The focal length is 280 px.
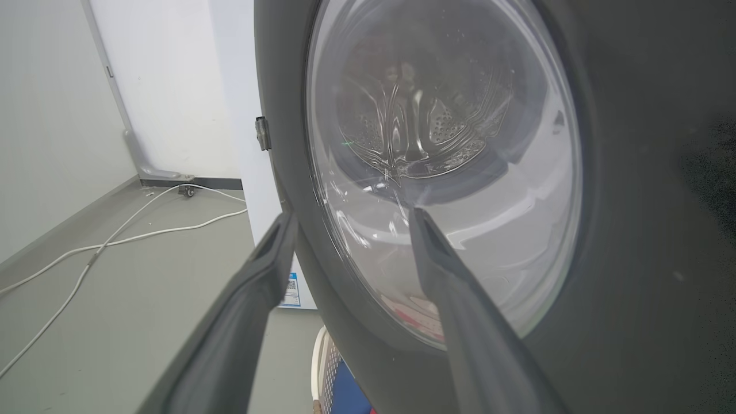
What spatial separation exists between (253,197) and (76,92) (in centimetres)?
85.6

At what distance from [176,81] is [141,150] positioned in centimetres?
34.8

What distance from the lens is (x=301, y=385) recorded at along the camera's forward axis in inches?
21.03

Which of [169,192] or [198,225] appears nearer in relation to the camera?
[198,225]

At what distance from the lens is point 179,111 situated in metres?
1.007

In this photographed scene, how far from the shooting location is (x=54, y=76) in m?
0.764

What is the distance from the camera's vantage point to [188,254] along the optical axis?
2.787 feet

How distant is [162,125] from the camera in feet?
3.413

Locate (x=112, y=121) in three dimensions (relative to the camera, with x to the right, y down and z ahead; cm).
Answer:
(-90.4, -28.2, 97.3)

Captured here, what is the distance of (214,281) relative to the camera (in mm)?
759

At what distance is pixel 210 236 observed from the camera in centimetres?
92.4

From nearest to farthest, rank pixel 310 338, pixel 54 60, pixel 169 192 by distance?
pixel 310 338
pixel 54 60
pixel 169 192

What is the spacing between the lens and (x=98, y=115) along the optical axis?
0.917 m

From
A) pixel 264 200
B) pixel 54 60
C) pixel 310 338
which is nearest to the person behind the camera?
pixel 264 200

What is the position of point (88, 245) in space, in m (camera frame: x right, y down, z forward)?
(-0.883, 0.146, 0.862)

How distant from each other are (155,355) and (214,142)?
74.8 cm

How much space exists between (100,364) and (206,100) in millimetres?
816

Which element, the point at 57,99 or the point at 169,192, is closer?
the point at 57,99

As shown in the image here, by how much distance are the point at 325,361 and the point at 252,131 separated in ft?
1.243

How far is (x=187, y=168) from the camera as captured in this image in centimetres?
113.6

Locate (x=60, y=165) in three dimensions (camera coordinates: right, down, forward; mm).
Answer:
(-932, -104, 815)

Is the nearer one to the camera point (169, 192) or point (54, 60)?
point (54, 60)

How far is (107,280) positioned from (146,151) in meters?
0.562
